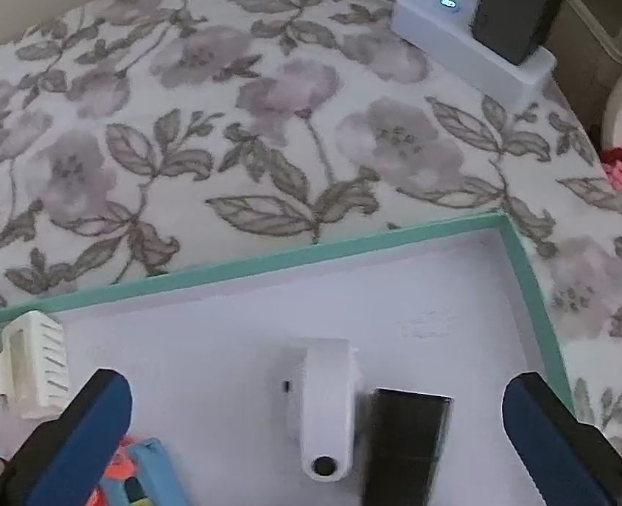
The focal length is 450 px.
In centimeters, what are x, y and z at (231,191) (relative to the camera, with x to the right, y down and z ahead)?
(-4.6, -3.5, 25.8)

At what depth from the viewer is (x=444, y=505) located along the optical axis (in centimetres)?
18.3

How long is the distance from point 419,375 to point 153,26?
32.5 cm

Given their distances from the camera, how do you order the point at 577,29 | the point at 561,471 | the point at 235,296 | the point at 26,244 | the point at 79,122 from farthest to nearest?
1. the point at 577,29
2. the point at 79,122
3. the point at 26,244
4. the point at 235,296
5. the point at 561,471

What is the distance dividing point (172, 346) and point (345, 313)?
0.090 meters

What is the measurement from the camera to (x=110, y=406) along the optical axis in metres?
0.093

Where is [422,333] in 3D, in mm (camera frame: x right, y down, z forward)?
(55, 40, 217)

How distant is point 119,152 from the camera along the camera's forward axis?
274mm

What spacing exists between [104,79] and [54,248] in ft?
0.466

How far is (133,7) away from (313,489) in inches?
15.53

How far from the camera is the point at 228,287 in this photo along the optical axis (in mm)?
224

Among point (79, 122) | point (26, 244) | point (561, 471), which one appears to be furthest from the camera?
point (79, 122)

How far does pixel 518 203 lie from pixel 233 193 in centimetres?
16.7

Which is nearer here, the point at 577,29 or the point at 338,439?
the point at 338,439

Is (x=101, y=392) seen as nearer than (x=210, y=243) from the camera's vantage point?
Yes

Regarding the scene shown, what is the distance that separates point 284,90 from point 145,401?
0.683 ft

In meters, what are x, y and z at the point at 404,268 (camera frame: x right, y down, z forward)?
(0.048, 0.008, 0.229)

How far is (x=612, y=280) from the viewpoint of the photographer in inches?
8.72

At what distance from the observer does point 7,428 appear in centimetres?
20.2

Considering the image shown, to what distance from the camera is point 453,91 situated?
27.9 centimetres

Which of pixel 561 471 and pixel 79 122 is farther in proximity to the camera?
pixel 79 122

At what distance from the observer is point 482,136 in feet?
0.867

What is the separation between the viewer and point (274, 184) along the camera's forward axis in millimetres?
258
